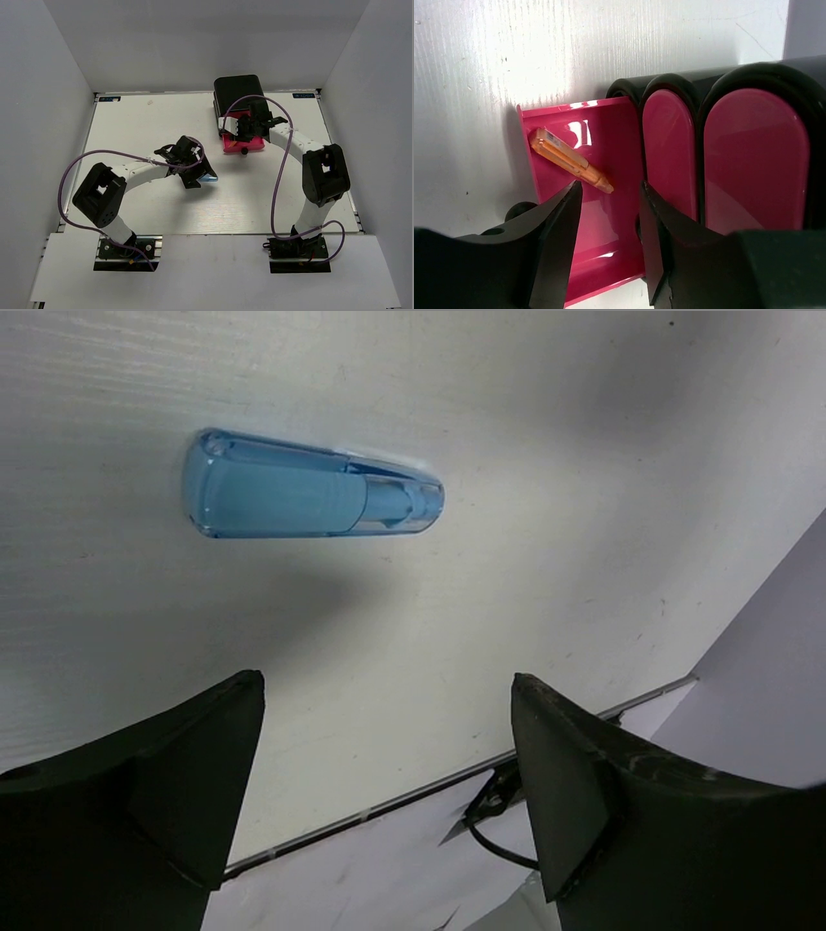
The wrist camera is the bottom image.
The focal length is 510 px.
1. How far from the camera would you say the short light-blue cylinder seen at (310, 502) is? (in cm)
14 centimetres.
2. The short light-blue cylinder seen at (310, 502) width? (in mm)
26 millimetres.
